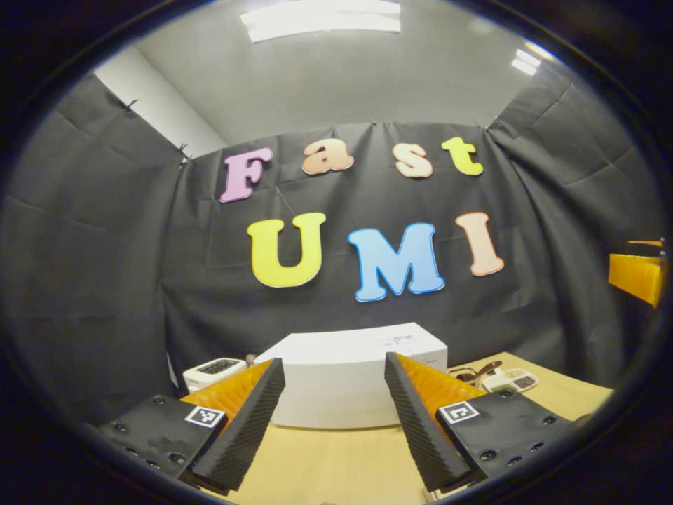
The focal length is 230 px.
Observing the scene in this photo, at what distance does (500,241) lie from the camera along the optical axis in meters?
0.830

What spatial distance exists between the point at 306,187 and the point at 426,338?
86.2 cm

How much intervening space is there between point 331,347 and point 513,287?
0.828m

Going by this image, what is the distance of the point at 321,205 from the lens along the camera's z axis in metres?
0.961

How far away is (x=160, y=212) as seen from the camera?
0.903m

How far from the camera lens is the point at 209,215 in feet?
3.252

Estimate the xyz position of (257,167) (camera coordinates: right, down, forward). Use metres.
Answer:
(-0.415, -0.511, 1.062)

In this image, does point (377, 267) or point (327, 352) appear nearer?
point (327, 352)

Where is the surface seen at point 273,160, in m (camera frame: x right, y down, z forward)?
(-0.334, -0.565, 1.081)

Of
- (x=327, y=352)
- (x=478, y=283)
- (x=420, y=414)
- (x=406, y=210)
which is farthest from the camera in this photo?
(x=406, y=210)

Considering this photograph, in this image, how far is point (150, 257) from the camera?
0.800 meters

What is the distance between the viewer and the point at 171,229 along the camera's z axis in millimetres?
936

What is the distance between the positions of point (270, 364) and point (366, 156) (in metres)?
1.126

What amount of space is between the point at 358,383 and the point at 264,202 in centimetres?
92.1

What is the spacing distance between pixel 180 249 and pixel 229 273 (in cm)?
32.8

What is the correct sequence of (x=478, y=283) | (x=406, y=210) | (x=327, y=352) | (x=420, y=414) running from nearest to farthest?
(x=420, y=414) < (x=327, y=352) < (x=478, y=283) < (x=406, y=210)

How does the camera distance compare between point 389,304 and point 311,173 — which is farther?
point 311,173

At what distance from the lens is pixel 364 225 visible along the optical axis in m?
0.919

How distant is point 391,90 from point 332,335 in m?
2.441

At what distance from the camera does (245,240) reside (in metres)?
0.924

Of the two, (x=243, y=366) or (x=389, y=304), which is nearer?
(x=243, y=366)

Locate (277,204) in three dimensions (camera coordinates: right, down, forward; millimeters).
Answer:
(-268, -251, 983)

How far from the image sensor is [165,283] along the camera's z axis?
842 mm
